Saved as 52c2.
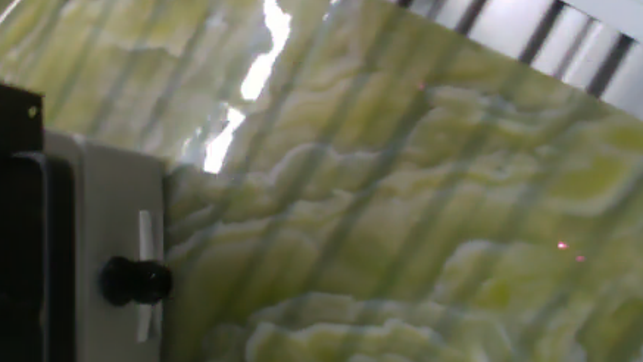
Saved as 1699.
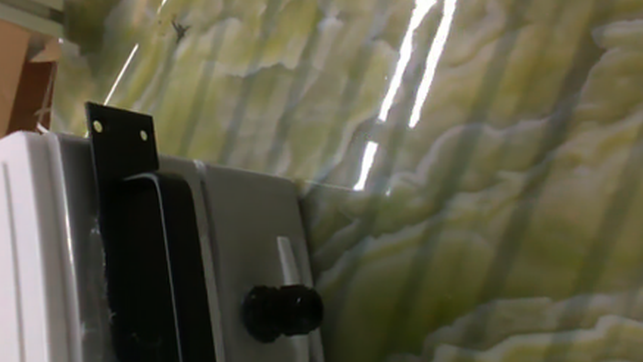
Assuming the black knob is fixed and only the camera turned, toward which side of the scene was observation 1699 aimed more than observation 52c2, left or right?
left
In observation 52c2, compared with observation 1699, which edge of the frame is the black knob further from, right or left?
right
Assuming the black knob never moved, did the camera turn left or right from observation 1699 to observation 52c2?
right
